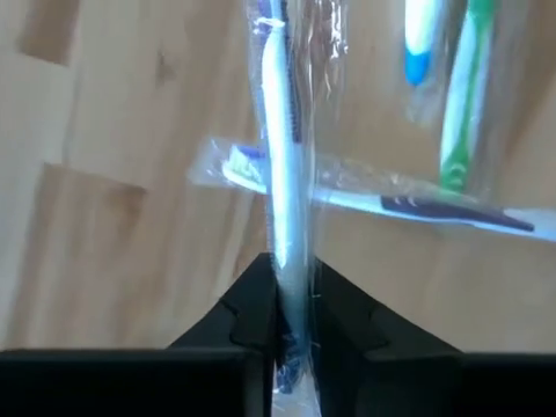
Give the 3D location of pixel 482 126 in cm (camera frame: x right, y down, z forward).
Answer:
(9.0, -3.6, 17.2)

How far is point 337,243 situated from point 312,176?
32 mm

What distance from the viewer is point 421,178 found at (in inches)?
6.70

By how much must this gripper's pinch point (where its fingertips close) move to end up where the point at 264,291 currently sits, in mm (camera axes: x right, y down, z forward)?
(-5, -2, -30)

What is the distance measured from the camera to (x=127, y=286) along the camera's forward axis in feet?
0.507

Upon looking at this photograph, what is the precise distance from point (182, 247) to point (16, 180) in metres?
0.072

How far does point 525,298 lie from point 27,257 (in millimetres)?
224

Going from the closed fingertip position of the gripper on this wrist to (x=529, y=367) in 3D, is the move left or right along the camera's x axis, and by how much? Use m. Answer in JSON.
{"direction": "right", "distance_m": 0.022}

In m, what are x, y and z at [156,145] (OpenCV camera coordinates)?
(-0.050, -0.026, 0.152)

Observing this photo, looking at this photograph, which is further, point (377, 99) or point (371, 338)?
point (377, 99)

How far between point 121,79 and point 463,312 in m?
0.183

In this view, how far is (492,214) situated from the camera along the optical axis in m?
0.174

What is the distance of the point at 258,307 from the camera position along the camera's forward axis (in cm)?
7.2

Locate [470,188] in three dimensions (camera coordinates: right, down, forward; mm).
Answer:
(86, -9, 174)

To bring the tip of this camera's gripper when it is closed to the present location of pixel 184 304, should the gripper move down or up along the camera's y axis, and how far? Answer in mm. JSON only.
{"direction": "down", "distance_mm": 21}

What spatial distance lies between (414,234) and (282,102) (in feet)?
0.368

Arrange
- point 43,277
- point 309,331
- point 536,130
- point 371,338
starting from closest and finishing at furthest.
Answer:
point 371,338 → point 309,331 → point 43,277 → point 536,130

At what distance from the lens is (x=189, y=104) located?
6.00 inches

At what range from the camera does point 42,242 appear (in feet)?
0.484

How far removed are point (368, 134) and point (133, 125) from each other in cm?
9.9

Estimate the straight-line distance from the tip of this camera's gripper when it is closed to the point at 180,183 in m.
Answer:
0.069

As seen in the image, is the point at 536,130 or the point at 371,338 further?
the point at 536,130

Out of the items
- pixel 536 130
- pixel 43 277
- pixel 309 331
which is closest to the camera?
pixel 309 331

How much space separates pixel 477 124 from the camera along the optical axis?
17.2 centimetres

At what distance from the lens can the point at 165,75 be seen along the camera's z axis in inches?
5.91

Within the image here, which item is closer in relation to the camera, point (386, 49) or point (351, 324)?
point (351, 324)

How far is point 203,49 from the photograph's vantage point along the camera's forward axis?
151 millimetres
